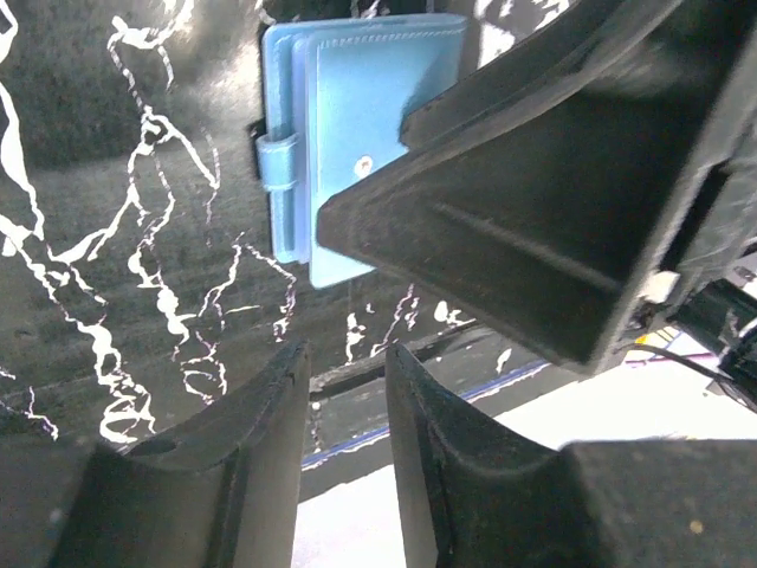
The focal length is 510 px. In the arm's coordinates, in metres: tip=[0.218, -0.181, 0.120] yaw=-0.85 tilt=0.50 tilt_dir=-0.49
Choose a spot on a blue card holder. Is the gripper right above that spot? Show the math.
Blue card holder: at (353, 70)
Spot straight below the gripper: (240, 194)
Offset right in the picture ~ 0.046 m
Offset up in the picture ~ 0.049 m
Picture right, in the arm's axes = (cos(yaw), sin(yaw)) = (cos(-0.85), sin(-0.85)) = (0.660, -0.751)
Picture up, in the arm's axes = (-sin(yaw), cos(yaw)) = (0.751, 0.660)
Move = offset right * picture right + offset up * picture up = 0.046 * (0.660, -0.751) + 0.049 * (0.751, 0.660) = (0.067, -0.002) m
New position = tip + move = (0.218, -0.181) + (0.067, -0.002) = (0.285, -0.183) m
Distance to move = sqrt(0.067**2 + (-0.002)**2) = 0.067 m
Lined up (within 0.02 m)? 0.067 >= 0.02, so no
